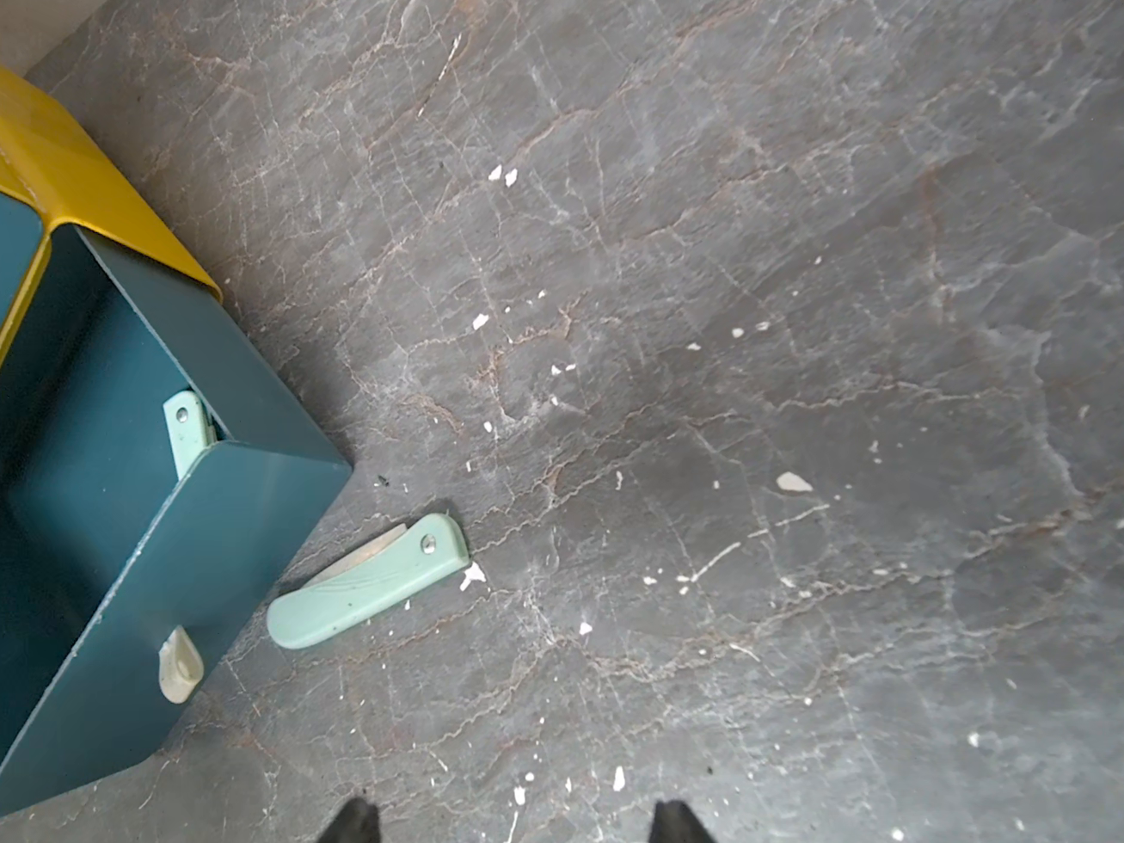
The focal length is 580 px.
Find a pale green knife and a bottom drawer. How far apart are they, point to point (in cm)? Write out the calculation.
Pale green knife: pixel (411, 556), depth: about 21.5 cm
Bottom drawer: pixel (73, 552), depth: about 30.8 cm
Difference in the image plane: about 19.8 cm
Depth difference = 30.8 - 21.5 = 9.3 cm
Distance = sqrt(difference in the image plane^2 + depth difference^2) = sqrt(19.8^2 + 9.3^2) = 21.9 cm
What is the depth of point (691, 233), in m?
0.188
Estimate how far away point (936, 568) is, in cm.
15.4
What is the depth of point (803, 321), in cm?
17.3
